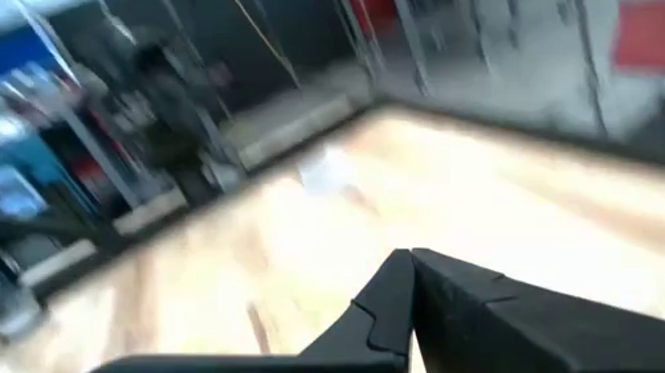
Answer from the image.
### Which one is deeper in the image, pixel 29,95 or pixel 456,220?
pixel 29,95

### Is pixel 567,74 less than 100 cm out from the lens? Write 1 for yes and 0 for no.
0

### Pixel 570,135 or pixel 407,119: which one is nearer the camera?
pixel 570,135

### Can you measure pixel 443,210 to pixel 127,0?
361.2 cm

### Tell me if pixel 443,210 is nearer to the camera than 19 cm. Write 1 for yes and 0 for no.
0

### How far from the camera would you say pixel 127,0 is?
332.8 cm

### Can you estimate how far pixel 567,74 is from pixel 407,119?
203.6 cm

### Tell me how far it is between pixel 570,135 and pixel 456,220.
15.3 cm

